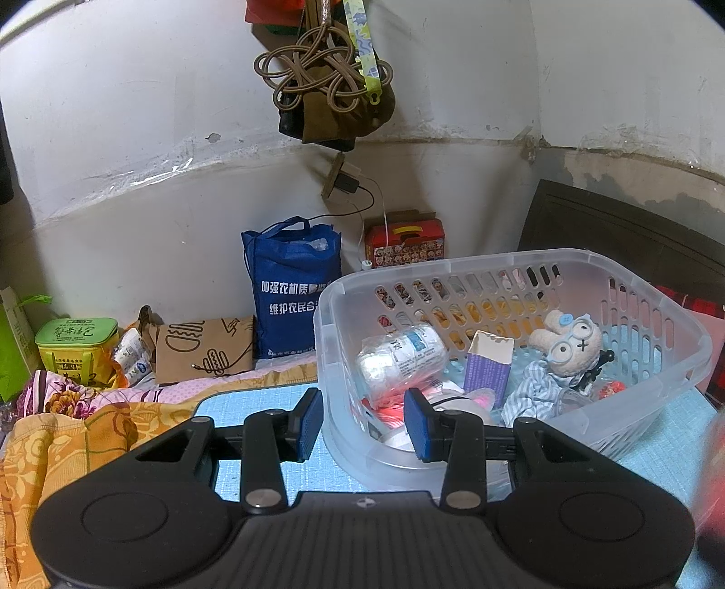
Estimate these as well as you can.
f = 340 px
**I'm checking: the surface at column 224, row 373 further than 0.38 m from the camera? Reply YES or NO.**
YES.

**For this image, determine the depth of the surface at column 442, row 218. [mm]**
1103 mm.

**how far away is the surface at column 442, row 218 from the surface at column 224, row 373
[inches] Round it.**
34 in.

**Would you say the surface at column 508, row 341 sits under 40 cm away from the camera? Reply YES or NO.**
YES.

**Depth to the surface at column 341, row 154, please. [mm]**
851 mm.

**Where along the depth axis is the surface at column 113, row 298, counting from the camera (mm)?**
805 mm.

